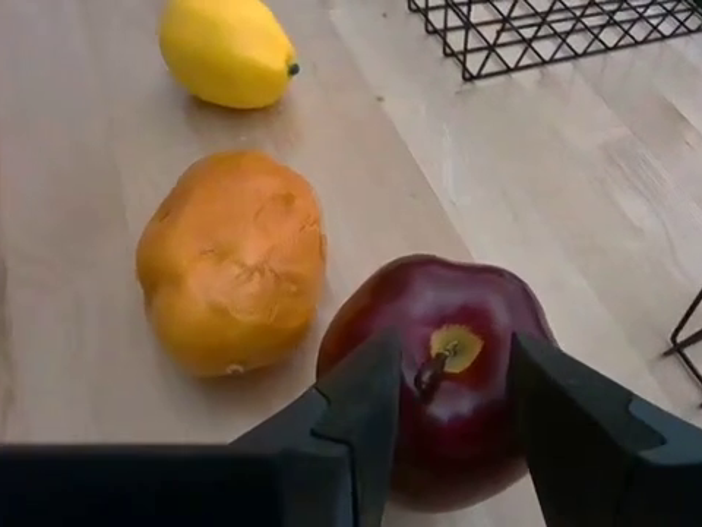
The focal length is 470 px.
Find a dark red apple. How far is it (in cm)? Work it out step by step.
Position in the image: (457, 306)
Endpoints: (383, 268), (517, 479)
Size in pixels = √((517 - 383)² + (479 - 268)²) = 250 px
Physical size ≈ 6.0 cm
Depth = focal length × physical size / size in pixels = 470 × 6.0 / 250 = 11.3 cm
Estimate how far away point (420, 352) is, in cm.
10.7
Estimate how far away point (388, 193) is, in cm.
23.9
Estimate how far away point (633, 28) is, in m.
0.355
